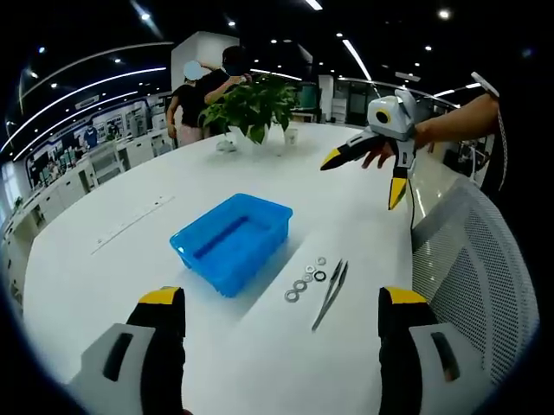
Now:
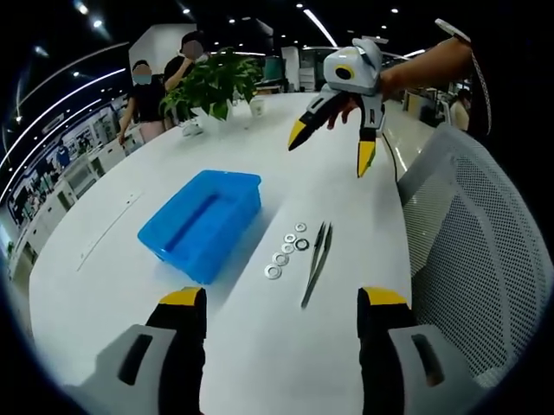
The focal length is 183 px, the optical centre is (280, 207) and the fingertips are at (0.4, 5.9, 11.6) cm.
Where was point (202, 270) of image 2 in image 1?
[228, 284]
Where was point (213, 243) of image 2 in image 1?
[245, 263]
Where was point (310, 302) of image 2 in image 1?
[320, 326]
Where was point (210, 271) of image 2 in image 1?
[235, 286]
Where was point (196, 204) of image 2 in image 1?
[227, 222]
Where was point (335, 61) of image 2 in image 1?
[376, 105]
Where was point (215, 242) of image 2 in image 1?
[246, 262]
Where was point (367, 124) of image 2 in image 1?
[400, 164]
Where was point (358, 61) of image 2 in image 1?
[395, 108]
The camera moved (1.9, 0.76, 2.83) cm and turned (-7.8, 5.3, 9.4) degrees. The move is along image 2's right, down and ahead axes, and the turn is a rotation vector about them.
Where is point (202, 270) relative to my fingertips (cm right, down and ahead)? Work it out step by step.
In image 1: (228, 284)
Lens distortion: too large to triangulate
Depth ≈ 17.7 cm
Right of the camera ≈ -8.4 cm
Down from the camera ≈ 6.8 cm
From the fingertips = (right, down, depth) - fingertips = (-8.4, 6.8, 17.7) - (0.4, 5.9, 11.6) = (-8.8, 0.9, 6.1) cm
Between the fingers? no
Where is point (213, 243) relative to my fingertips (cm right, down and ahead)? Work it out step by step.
In image 1: (245, 263)
Lens distortion: too large to triangulate
Depth ≈ 18.7 cm
Right of the camera ≈ -7.3 cm
Down from the camera ≈ 3.9 cm
From the fingertips = (right, down, depth) - fingertips = (-7.3, 3.9, 18.7) - (0.4, 5.9, 11.6) = (-7.7, -2.0, 7.1) cm
Between the fingers? no
